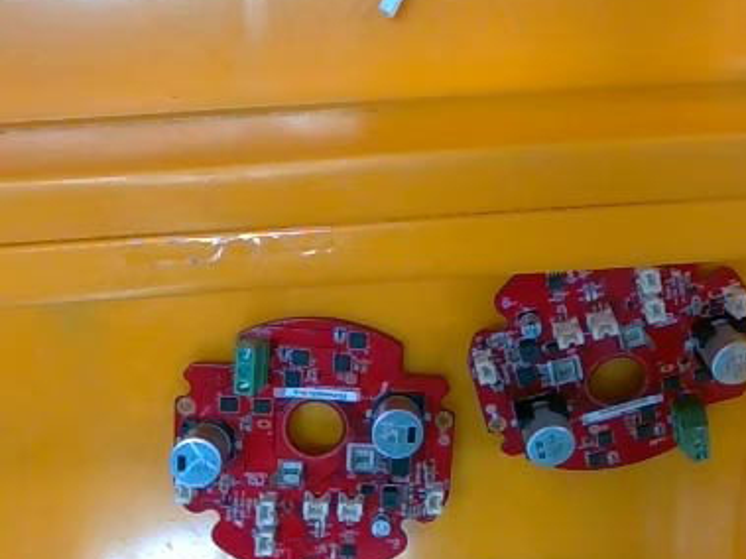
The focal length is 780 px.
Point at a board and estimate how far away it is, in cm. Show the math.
Pixel: (266, 502)
Edge pixels: (174, 448), (451, 448)
Size in the image = 451 − 174 = 277 px
Real size ≈ 8.8 cm
Depth = focal length × real size / size in the image = 780 × 8.8 / 277 = 24.8 cm
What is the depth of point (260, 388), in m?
0.245
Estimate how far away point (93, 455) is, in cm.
26.3
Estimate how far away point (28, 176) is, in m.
0.174
